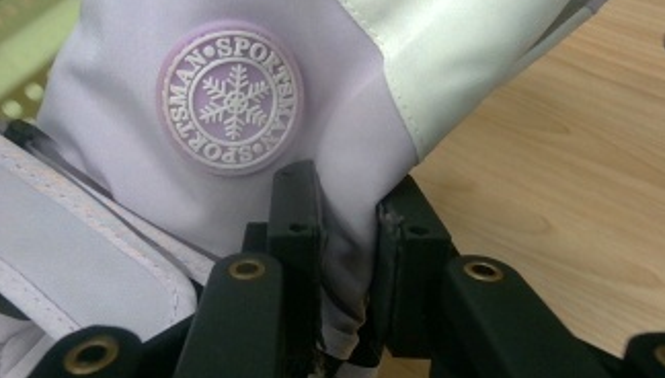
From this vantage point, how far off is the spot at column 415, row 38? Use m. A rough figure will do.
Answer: 0.09 m.
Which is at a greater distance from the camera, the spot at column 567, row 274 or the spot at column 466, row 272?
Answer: The spot at column 567, row 274.
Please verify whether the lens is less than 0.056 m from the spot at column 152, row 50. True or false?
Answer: False.
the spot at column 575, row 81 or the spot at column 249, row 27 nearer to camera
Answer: The spot at column 249, row 27.
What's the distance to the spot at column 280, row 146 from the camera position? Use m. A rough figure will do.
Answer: 0.09 m.
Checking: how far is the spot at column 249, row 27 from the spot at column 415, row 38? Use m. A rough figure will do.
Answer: 0.03 m.
